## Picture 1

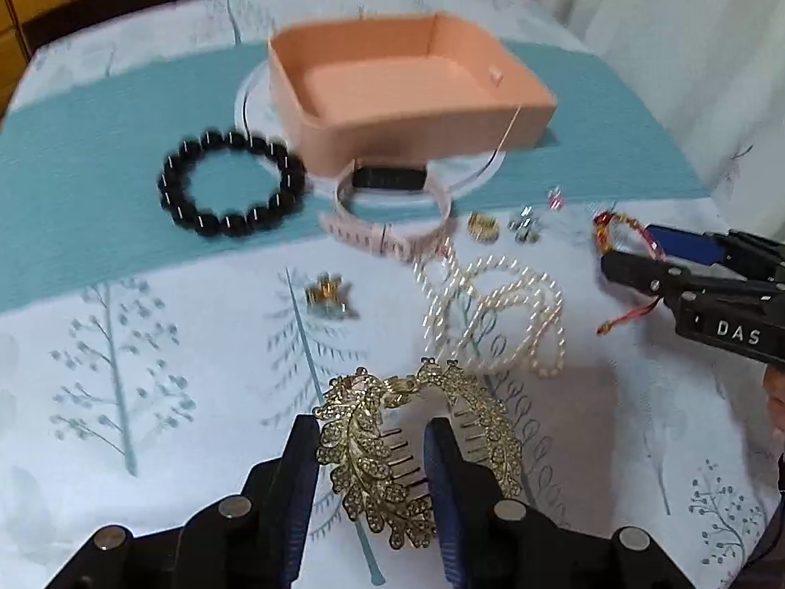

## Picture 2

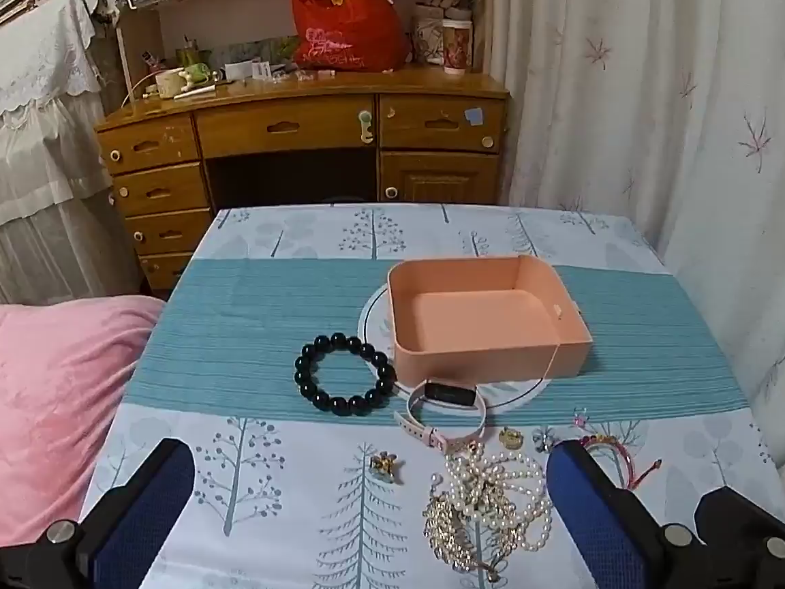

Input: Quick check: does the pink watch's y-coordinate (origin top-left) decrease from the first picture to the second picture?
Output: no
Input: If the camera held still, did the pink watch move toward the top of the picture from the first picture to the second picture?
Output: no
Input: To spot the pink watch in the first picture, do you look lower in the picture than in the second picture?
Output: no
